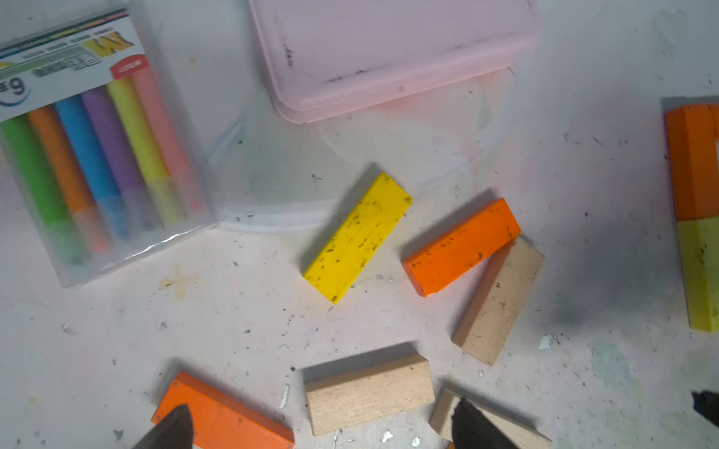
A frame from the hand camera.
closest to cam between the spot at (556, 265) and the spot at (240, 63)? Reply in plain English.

I'd say the spot at (240, 63).

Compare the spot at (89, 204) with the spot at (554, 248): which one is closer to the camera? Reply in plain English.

The spot at (89, 204), I think.

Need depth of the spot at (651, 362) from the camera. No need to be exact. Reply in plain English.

About 0.29 metres.

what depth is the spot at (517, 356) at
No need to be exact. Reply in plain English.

Roughly 0.25 metres from the viewpoint.

